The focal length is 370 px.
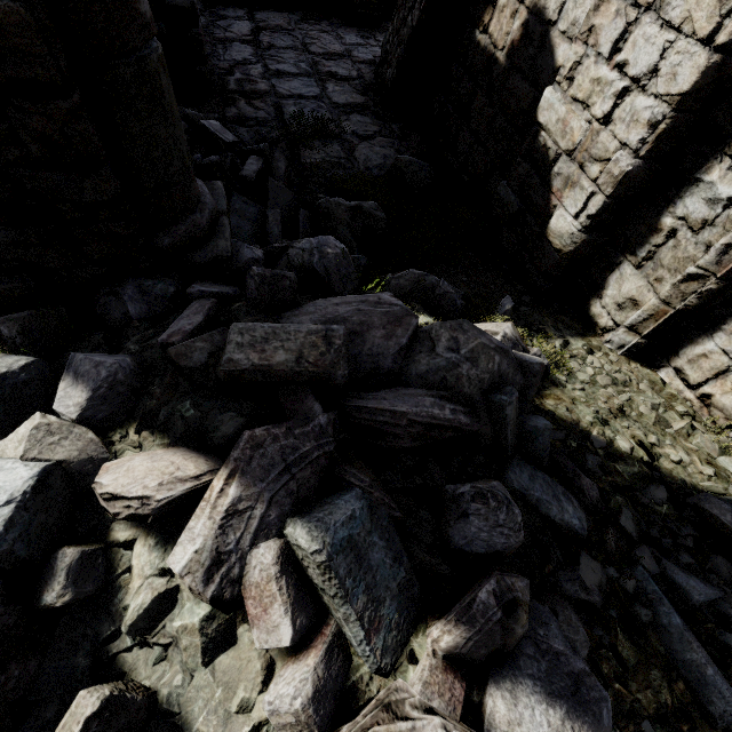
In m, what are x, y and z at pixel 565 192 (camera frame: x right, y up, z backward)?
(1.93, 1.68, -3.54)

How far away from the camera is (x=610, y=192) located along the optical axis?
3.08 m

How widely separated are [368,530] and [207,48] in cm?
974

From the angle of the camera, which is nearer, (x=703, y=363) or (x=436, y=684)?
(x=436, y=684)

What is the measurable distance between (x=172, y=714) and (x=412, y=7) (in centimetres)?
803

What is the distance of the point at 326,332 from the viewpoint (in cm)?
202

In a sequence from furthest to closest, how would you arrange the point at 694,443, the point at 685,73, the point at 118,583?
the point at 694,443 > the point at 685,73 > the point at 118,583

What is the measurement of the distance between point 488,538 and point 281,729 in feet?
3.63

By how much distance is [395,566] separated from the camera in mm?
1667

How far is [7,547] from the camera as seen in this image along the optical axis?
139 cm

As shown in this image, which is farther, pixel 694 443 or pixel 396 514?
pixel 694 443

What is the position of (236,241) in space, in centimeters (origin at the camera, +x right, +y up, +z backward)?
(-104, 100, -295)

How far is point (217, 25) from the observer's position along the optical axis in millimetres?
8055

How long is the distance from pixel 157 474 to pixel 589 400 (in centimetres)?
326

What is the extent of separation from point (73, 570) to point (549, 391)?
331cm

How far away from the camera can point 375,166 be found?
19.5ft

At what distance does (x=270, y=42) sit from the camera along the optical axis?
7938mm

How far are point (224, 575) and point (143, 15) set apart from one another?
9.17ft

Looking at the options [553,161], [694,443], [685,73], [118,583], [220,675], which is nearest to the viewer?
[220,675]

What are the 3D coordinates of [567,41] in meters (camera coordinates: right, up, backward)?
(2.01, 3.23, -3.64)

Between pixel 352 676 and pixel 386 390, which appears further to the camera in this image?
pixel 386 390

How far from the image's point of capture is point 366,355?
2295 millimetres

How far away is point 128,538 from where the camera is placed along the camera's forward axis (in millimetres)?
1641
